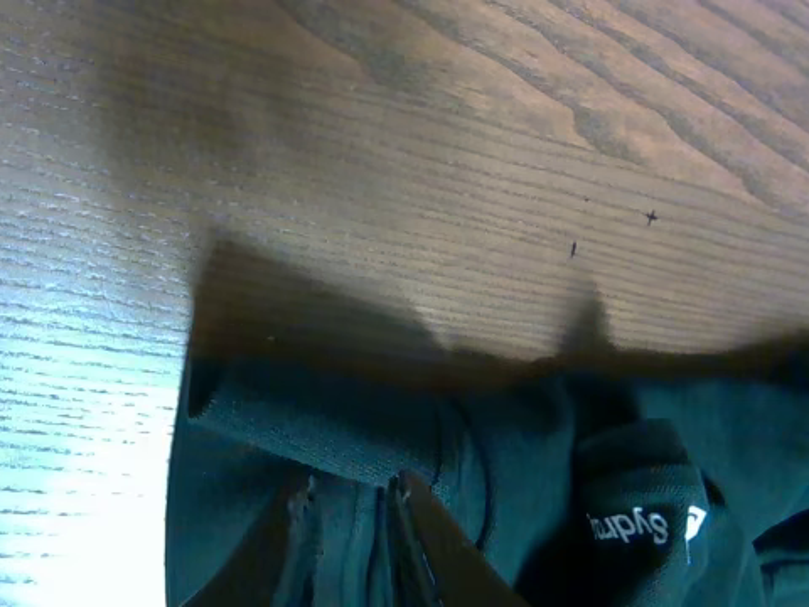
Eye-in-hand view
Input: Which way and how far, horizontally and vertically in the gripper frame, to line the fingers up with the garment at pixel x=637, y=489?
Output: Shift 9.4 cm right and 6.2 cm down.
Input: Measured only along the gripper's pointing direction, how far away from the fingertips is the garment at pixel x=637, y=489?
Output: Approx. 6.4 cm.
